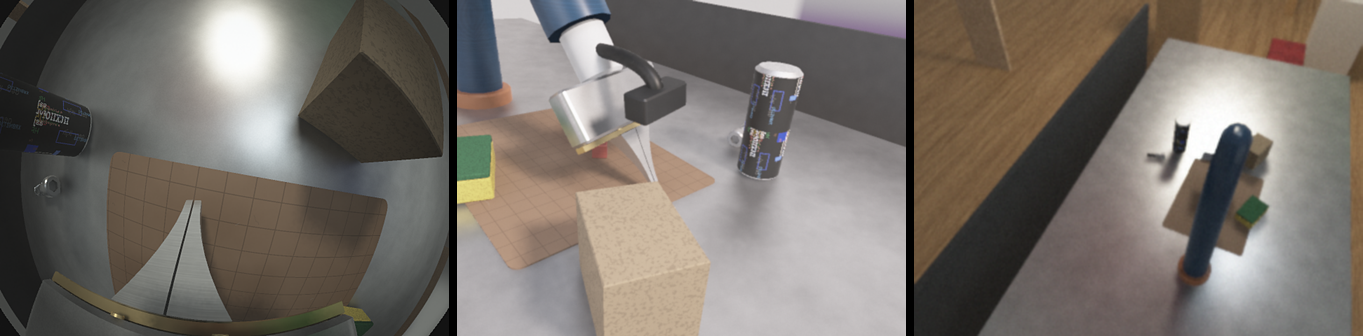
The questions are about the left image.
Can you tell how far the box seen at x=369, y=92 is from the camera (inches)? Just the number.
1.7
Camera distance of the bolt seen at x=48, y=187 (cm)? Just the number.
10.5
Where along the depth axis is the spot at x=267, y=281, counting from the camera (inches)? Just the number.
4.0
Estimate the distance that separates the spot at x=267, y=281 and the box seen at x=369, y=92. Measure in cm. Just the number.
13.1
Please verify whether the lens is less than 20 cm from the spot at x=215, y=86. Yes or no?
yes
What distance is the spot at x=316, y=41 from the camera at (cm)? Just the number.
10.1
